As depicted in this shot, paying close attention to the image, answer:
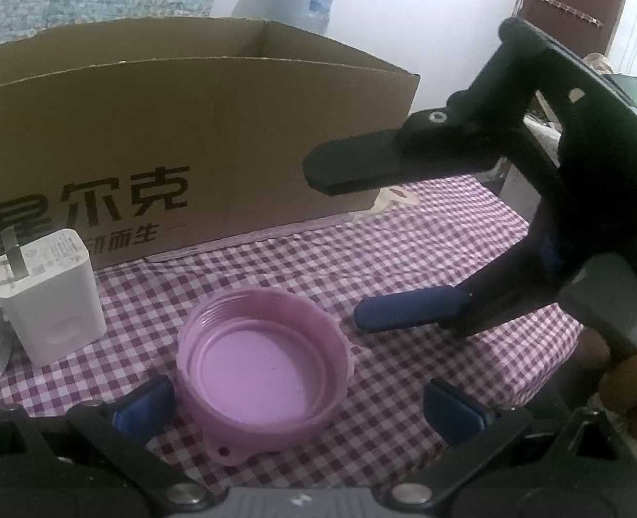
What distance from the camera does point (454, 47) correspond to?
7.148ft

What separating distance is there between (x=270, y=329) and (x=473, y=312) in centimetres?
11.4

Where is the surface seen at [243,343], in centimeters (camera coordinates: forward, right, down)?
(17.0, -3.3, 3.8)

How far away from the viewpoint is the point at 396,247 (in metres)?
0.303

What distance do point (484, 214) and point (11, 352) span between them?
1.421 feet

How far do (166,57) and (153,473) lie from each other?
39.3 centimetres

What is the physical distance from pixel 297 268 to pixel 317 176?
0.129 m

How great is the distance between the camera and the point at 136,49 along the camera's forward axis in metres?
0.314

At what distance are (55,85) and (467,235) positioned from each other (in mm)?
340

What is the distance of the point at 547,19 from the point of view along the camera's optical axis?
2.130m

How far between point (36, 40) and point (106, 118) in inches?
8.70

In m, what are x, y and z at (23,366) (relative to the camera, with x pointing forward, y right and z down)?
(0.152, -0.151, 0.051)

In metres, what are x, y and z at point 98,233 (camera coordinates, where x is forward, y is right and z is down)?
(0.198, -0.126, -0.017)

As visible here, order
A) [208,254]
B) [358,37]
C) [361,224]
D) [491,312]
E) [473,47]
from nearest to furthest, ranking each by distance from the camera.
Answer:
[491,312]
[208,254]
[361,224]
[358,37]
[473,47]

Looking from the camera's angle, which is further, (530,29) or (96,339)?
(96,339)

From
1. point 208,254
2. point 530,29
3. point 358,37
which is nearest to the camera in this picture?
point 530,29

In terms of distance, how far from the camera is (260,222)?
10.78 inches

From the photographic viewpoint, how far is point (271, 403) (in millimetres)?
152

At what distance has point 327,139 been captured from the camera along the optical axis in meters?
0.255

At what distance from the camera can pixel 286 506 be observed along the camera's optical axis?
0.056 metres

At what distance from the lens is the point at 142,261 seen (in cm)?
22.8

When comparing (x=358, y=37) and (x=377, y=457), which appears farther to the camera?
(x=358, y=37)

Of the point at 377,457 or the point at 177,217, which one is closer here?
the point at 377,457
